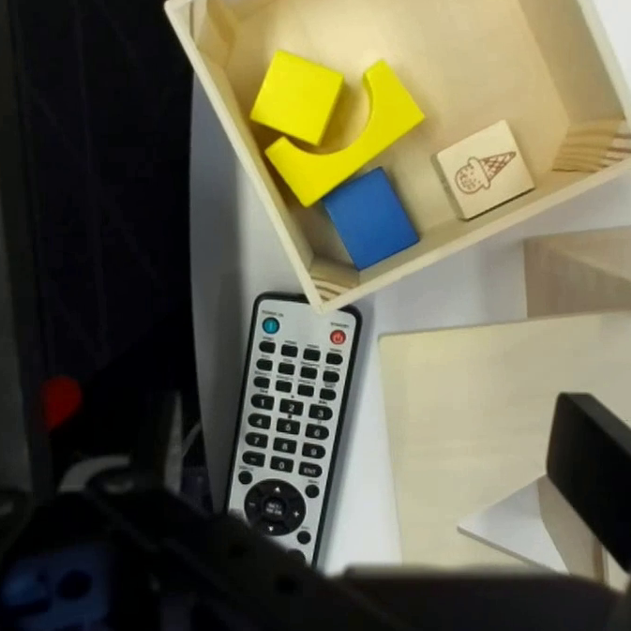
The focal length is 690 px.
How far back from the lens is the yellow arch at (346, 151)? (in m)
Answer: Somewhere near 0.289 m.
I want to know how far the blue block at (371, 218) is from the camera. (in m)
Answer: Roughly 0.304 m.
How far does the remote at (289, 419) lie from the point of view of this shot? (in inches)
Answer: Its depth is about 12.9 in.
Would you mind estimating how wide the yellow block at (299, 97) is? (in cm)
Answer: Close to 3.2 cm.
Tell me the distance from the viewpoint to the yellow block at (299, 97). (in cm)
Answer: The depth is 28.4 cm.
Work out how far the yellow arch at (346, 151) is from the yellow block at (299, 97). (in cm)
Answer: Best guess: 3.0 cm.
